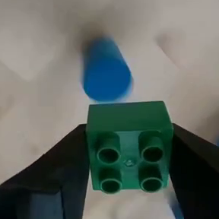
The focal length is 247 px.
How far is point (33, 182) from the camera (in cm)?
5.9
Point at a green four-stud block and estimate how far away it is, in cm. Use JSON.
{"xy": [130, 147], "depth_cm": 9.5}
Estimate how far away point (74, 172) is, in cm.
7.4
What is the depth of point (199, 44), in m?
0.203
